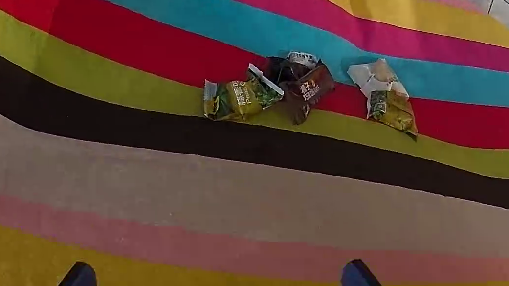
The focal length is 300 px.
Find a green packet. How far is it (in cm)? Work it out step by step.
Location: (227, 100)
Opposite edges: (203, 107), (272, 82)
Apparent size = sqrt((272 - 203)^2 + (107 - 82)^2) = 73 px
Actual size: about 5.9 cm
Distance = focal length * actual size / apparent size = 300 * 5.9 / 73 = 24.2 cm
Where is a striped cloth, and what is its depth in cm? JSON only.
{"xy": [18, 126], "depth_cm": 19.5}
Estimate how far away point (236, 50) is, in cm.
29.3
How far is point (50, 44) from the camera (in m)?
0.21
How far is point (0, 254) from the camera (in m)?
0.14
